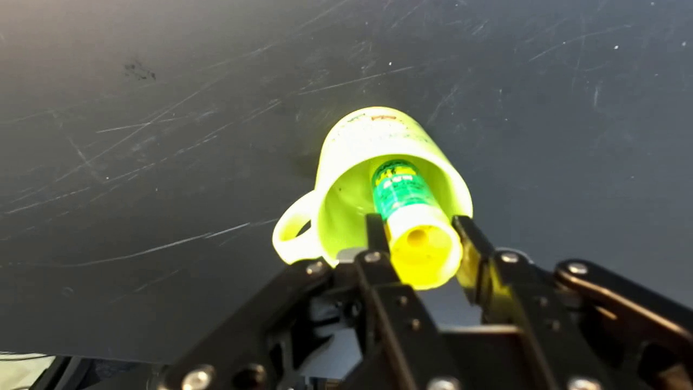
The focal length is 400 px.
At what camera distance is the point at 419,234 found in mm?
167

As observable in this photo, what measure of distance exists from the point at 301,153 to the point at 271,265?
104mm

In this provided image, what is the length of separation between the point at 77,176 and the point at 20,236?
7.8 cm

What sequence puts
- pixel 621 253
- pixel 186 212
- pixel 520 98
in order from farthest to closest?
pixel 621 253 > pixel 186 212 > pixel 520 98

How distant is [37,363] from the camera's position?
1.433 m

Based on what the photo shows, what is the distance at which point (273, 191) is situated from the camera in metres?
0.304

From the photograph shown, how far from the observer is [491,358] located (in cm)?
8.7

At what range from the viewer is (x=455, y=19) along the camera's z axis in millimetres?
255

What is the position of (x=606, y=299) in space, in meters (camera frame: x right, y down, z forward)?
(0.070, 0.028, 0.108)

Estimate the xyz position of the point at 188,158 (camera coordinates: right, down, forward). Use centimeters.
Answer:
(-11.7, -2.8, 29.1)

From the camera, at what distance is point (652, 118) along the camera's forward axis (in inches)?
11.30

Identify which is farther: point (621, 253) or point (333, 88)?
point (621, 253)

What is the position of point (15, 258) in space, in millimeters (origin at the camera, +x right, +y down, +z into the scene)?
(-272, 50, 325)

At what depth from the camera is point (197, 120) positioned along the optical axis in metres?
0.279

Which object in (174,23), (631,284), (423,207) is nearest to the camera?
(631,284)

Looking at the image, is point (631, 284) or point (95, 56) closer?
point (631, 284)

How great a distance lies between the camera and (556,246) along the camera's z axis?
0.332 meters

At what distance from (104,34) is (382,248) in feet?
0.780

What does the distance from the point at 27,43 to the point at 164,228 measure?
0.150m

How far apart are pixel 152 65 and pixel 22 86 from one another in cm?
9.0

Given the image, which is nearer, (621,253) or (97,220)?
(97,220)

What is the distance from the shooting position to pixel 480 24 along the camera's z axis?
0.257 meters

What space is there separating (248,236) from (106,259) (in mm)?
120
